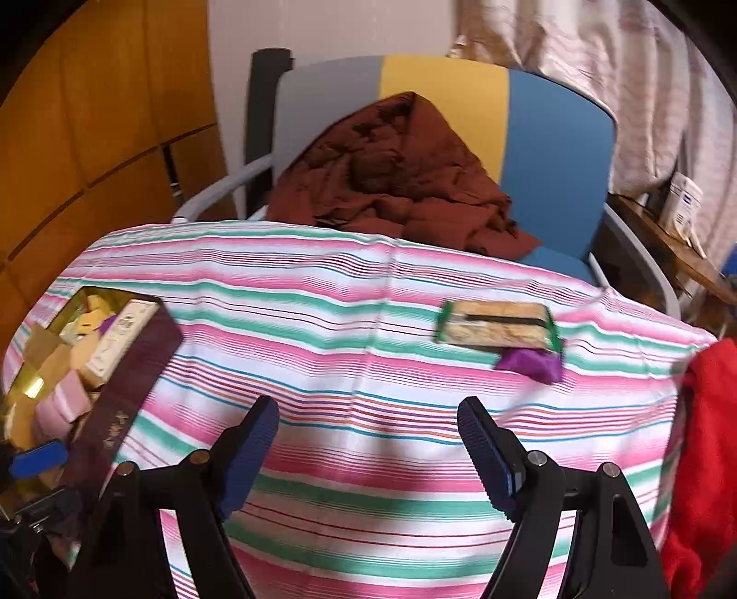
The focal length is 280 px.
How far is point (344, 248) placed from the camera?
0.35 m

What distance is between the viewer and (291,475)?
0.17m

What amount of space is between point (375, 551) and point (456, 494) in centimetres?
6.6

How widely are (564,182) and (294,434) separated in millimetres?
907

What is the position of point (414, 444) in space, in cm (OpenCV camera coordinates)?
(3.3, 8.7, 18.5)

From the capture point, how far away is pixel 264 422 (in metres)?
0.10

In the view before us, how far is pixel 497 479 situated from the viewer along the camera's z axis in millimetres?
70

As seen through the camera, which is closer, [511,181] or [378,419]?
[378,419]

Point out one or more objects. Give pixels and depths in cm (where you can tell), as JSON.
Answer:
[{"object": "dark red jacket", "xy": [391, 184], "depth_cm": 69.3}, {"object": "green-edged snack packet", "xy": [495, 324], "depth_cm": 22.5}, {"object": "red cloth", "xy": [704, 437]}, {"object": "purple wrapper", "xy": [529, 363], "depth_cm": 21.5}, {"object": "gold-lined box", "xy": [138, 369], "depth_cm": 19.3}]

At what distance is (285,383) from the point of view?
0.738ft

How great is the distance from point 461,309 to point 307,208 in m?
0.59

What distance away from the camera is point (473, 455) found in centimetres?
9.1

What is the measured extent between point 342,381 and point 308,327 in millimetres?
69

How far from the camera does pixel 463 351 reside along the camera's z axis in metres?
0.24

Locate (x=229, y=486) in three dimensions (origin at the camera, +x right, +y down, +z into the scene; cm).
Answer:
(-3.9, 4.6, 6.3)

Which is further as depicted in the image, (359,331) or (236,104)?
(236,104)

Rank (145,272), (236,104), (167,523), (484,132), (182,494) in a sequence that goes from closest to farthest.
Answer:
(182,494), (167,523), (145,272), (484,132), (236,104)

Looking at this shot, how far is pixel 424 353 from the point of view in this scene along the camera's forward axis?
24.1cm
